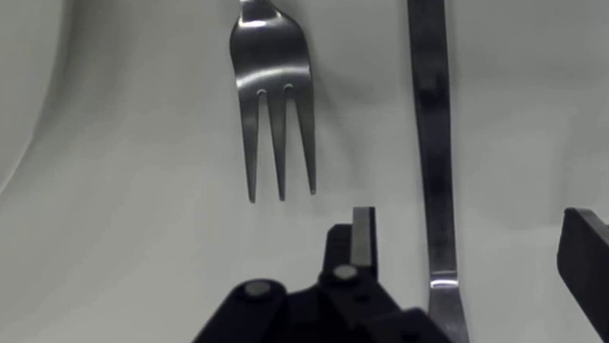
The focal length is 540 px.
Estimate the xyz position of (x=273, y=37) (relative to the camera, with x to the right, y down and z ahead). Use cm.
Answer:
(-1.0, -4.3, 17.5)

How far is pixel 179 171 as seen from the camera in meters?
0.190

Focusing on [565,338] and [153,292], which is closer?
[565,338]

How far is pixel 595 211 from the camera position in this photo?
169 millimetres

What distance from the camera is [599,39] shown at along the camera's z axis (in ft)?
0.526

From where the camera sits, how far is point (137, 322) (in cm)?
20.2

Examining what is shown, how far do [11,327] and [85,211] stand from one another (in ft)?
0.178

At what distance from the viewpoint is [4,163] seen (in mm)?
173

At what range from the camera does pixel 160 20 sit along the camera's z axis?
18.3 cm

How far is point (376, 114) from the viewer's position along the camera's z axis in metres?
0.176

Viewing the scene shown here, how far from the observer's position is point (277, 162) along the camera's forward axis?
0.178 meters

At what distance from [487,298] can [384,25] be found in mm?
97

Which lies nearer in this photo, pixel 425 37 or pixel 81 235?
pixel 425 37

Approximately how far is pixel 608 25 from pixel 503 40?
3.2 centimetres

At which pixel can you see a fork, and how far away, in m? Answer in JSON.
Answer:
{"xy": [270, 50], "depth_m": 0.175}

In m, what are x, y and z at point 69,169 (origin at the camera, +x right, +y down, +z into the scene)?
(-0.080, -0.001, 0.197)

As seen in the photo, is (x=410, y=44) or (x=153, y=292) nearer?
(x=410, y=44)

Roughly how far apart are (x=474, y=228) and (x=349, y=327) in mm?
90

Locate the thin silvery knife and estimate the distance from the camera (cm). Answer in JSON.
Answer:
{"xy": [433, 119], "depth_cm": 17.1}
